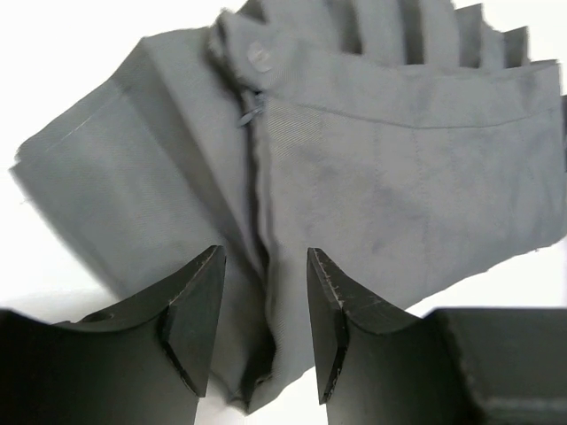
At what distance from the camera does the small round grey button seen at (260, 55) appear?
(a) 323 millimeters (b) 168 millimeters
(b) 168 millimeters
At what distance from the camera does the surface at (449, 292) appear?
(a) 512 millimeters (b) 305 millimeters (c) 182 millimeters (d) 108 millimeters
(b) 305 millimeters
At what distance from the camera does the surface at (350, 166) appear?
(a) 588 millimeters (b) 202 millimeters (c) 344 millimeters (d) 118 millimeters
(b) 202 millimeters
At what distance from the camera does the surface at (304, 363) appear?
(a) 87 millimeters (b) 185 millimeters
(b) 185 millimeters
At what distance from the camera does the surface at (529, 243) appear?
(a) 311 millimeters (b) 200 millimeters
(a) 311 millimeters
At what distance from the camera does the surface at (58, 211) appear?
(a) 31 millimeters (b) 14 millimeters (c) 67 millimeters (d) 147 millimeters
(d) 147 millimeters
